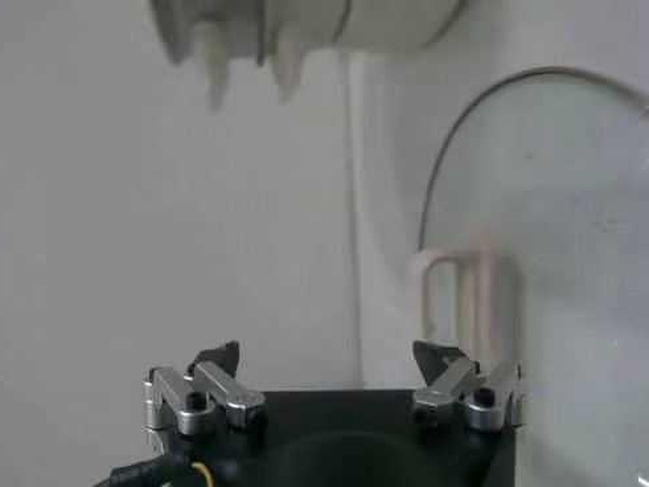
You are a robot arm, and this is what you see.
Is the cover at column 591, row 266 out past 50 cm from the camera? nope
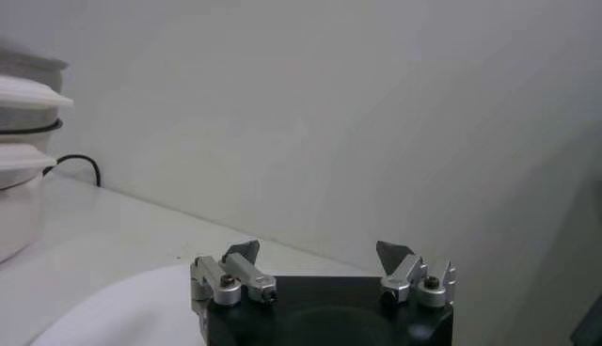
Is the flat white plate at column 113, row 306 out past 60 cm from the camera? nope
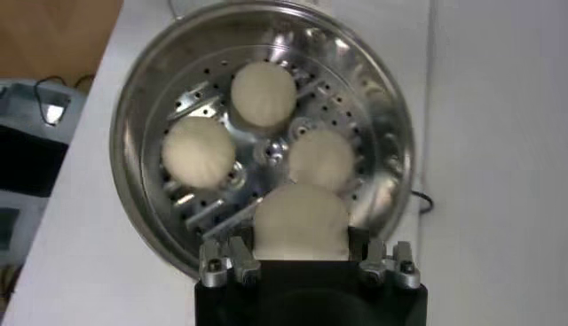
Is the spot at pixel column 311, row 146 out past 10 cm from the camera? yep
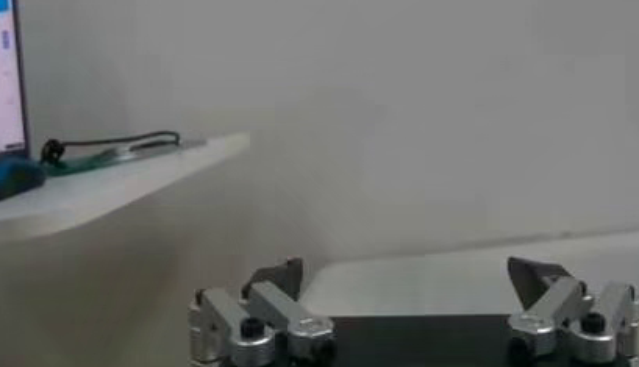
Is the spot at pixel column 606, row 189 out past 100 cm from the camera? nope
